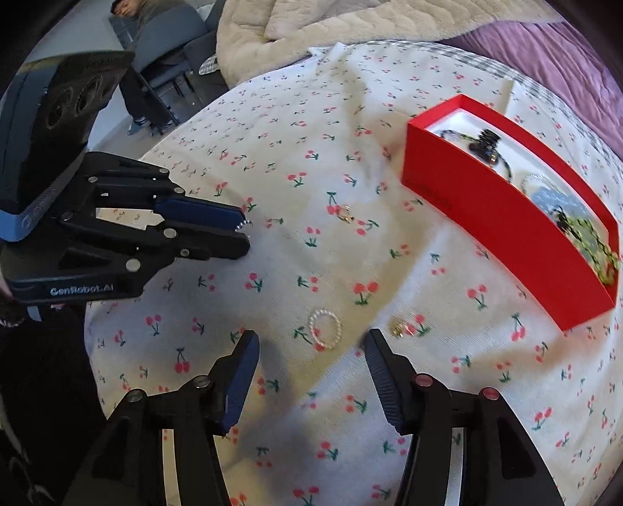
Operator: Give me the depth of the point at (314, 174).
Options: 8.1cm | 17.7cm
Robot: 17.7cm
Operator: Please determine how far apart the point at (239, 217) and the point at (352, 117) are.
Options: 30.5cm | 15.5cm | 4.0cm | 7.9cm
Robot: 15.5cm
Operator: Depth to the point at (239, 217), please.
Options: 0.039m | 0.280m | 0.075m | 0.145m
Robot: 0.145m
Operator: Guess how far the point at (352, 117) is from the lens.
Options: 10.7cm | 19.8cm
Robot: 19.8cm
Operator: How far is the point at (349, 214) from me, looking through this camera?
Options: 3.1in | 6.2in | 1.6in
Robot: 6.2in
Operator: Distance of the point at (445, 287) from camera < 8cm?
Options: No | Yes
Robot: No
